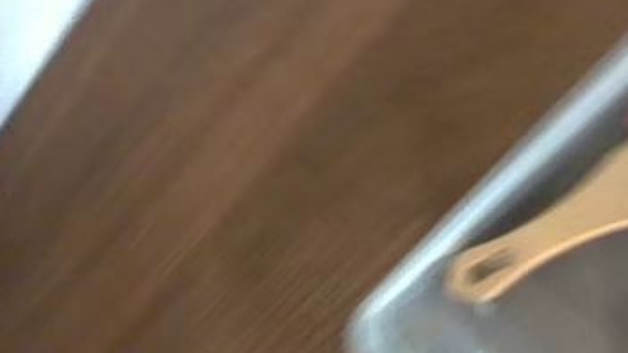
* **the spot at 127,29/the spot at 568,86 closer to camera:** The spot at 568,86
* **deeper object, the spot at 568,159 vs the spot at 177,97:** The spot at 177,97
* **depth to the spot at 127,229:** 37.1 centimeters
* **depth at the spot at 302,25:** 32.1 centimeters
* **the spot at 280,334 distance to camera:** 33.5 centimeters
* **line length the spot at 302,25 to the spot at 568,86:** 14.3 centimeters
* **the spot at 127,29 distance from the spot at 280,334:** 19.8 centimeters
